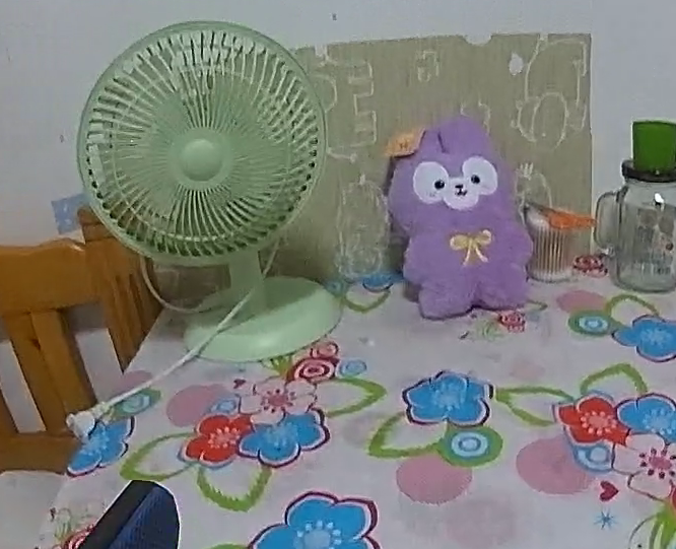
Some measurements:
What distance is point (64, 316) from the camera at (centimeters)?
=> Around 78 cm.
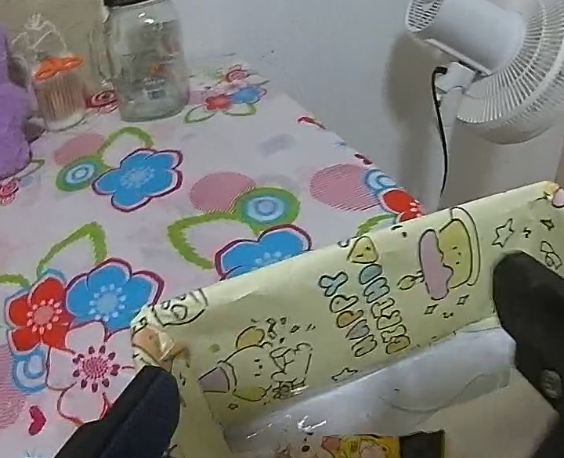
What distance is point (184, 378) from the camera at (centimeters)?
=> Around 17 cm.
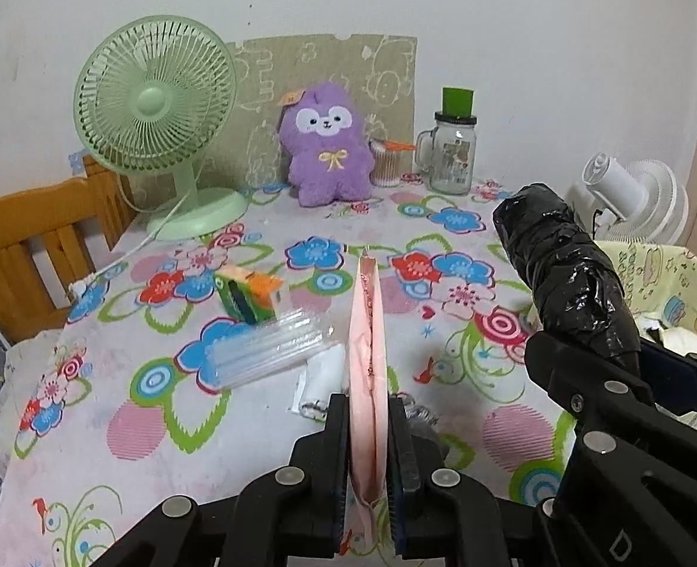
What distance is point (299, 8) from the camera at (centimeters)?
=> Around 50 cm.
